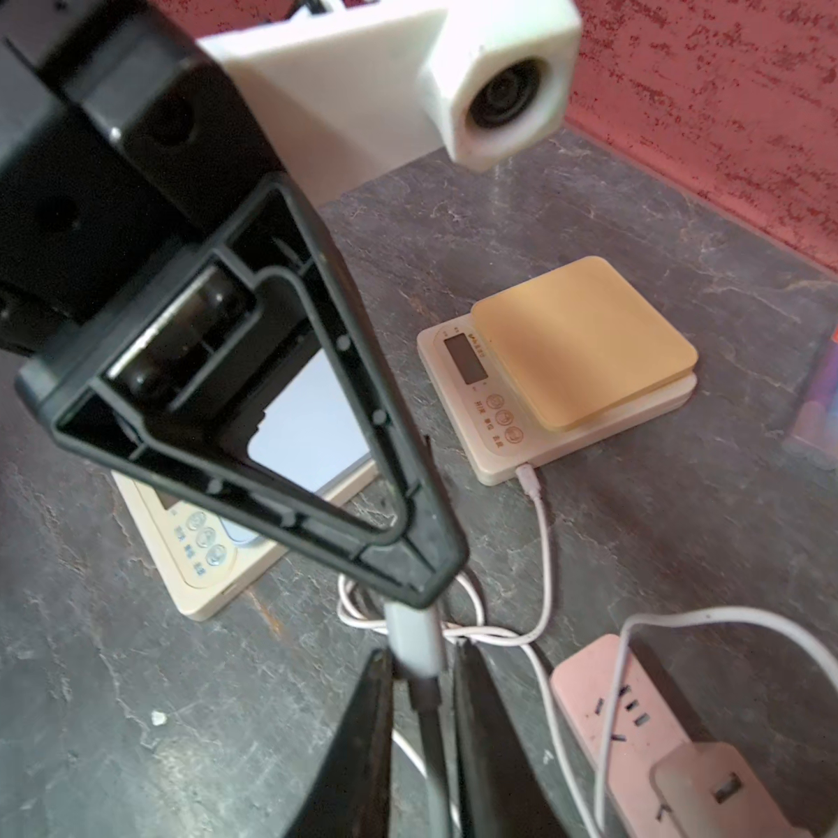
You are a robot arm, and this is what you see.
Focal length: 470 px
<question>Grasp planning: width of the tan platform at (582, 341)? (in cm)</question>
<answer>Close to 12.7 cm.</answer>
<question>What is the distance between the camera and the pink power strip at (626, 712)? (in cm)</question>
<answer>The camera is 22.9 cm from the pink power strip at (626, 712).</answer>
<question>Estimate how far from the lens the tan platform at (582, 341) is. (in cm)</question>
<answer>Maybe 34.7 cm.</answer>
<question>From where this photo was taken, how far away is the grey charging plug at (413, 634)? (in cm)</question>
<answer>Approximately 9.1 cm.</answer>
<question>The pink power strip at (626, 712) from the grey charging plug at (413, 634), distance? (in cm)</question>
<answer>They're about 19.8 cm apart.</answer>
